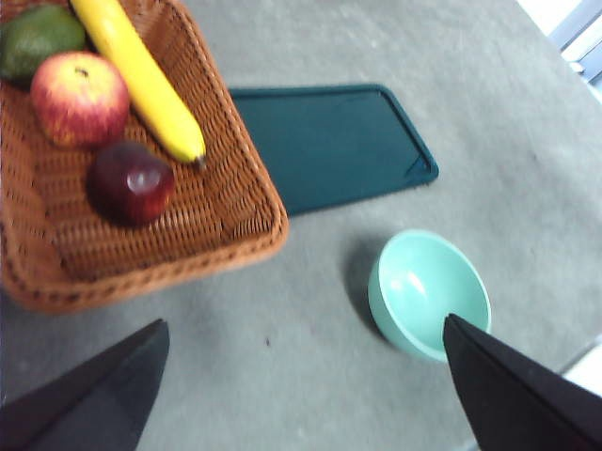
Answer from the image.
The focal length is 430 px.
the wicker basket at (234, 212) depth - 376 millimetres.
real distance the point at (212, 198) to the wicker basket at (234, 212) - 30 millimetres.
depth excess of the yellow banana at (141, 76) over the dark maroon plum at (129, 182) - 65 millimetres.
